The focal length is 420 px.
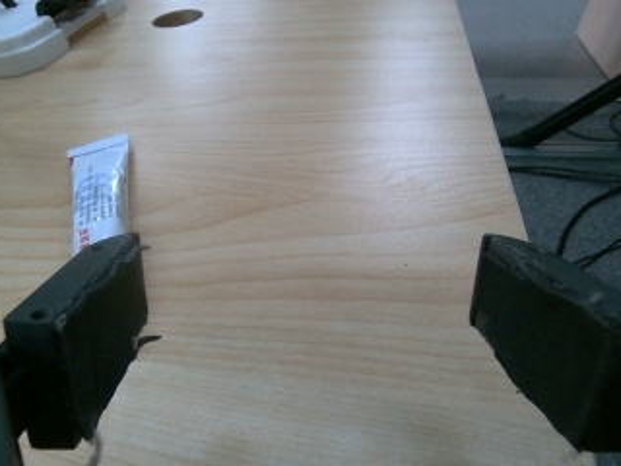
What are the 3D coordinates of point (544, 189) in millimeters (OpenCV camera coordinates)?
(570, -107, 1082)

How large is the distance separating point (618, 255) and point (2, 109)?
3.541ft

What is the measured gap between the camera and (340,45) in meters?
0.31

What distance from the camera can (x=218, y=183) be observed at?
203 mm

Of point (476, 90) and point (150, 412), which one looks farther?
point (476, 90)

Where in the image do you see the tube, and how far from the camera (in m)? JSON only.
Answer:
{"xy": [96, 195], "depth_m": 0.176}

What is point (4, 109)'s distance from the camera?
27.8cm

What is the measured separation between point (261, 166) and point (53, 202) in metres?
0.11

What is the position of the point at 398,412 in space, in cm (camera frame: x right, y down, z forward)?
(2.5, 5.1, 12.2)

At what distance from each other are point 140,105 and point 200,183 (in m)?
0.10

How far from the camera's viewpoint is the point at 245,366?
0.13 metres

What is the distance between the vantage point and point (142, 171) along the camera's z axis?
0.704 ft

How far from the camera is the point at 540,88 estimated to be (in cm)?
133.7

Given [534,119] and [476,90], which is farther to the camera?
[534,119]

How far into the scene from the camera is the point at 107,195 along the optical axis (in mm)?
175

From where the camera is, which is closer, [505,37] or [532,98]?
[532,98]

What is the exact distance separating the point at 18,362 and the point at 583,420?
0.09 meters

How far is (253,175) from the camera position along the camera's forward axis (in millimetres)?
206
